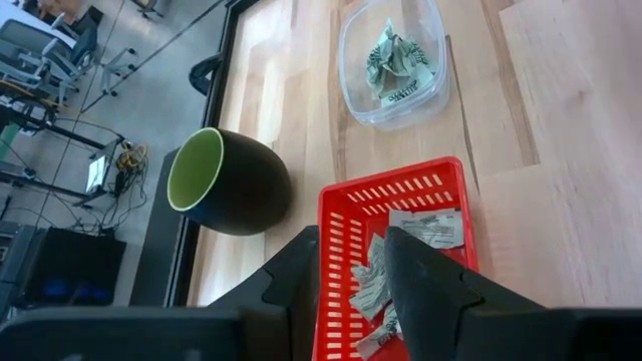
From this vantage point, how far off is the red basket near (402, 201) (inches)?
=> 10.2 inches
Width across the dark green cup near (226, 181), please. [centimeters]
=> 12.9 centimeters
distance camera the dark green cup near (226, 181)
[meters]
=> 0.285 meters
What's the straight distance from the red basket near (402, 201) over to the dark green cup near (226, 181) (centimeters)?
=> 15.2 centimeters
